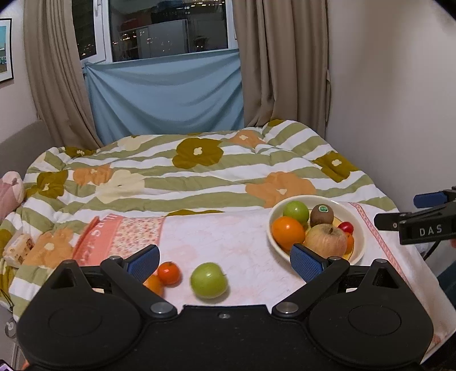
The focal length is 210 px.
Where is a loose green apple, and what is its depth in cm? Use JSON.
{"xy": [209, 280], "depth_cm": 28.2}
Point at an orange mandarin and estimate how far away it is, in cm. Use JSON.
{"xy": [155, 285], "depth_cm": 28.8}
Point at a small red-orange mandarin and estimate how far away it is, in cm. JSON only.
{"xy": [169, 272], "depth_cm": 31.3}
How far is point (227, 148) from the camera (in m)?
0.997
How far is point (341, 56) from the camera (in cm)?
98.0
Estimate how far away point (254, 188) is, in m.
0.833
